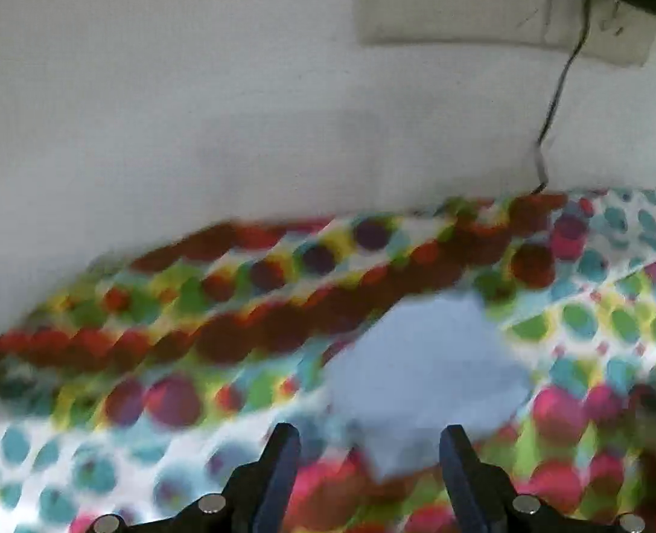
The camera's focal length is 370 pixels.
Q1. What's the spatial distance between pixel [498, 287] and the polka-dot tablecloth located at [73, 460]?
A1. 24.1 centimeters

Q2. From this vantage point, how far off is the polka-dot tablecloth located at [73, 460]?
A2. 13.4 centimeters

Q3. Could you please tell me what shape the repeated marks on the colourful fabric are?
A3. Round dots

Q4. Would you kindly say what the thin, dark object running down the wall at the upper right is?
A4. It looks like a dark cable or cord hanging down the wall.

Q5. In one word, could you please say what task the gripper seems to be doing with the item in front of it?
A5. Grasping

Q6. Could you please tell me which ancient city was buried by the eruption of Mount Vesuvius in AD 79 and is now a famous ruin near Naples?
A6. Pompeii

Q7. How far do you reckon pixel [463, 436] is from pixel [407, 184]?
A7. 13.9 centimeters

